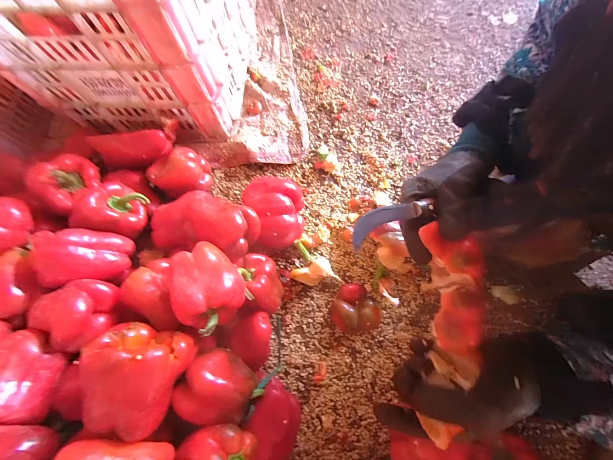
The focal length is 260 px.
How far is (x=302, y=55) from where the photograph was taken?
0.62 m

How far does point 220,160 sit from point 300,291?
312 mm

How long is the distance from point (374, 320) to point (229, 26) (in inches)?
23.75

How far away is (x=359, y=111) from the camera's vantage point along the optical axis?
573mm

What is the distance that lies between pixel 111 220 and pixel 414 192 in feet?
1.45

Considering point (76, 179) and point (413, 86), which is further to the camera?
point (413, 86)

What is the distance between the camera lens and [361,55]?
0.61 metres

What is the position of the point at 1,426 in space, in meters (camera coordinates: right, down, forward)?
(-0.316, 0.203, 0.275)

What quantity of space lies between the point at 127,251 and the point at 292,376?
0.33m

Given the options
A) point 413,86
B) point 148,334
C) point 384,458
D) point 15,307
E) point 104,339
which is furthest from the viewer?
point 413,86

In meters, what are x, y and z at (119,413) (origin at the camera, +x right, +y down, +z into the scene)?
(-0.187, 0.183, 0.265)

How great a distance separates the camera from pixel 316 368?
445mm

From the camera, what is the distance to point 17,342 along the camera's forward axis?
0.32 m

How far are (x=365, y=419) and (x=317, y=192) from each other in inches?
15.74

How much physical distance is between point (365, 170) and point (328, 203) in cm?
10.4

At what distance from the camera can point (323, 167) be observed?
526 millimetres

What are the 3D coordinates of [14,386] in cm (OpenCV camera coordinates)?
(-32.4, 17.3, 29.4)

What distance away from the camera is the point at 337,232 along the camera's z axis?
50.1cm

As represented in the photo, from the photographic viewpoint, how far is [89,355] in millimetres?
261

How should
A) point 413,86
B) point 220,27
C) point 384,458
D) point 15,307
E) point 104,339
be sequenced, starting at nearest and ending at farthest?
point 104,339, point 15,307, point 384,458, point 220,27, point 413,86

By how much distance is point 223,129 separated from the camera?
1.699 ft

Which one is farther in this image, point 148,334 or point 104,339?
point 148,334

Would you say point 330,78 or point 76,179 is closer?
point 76,179
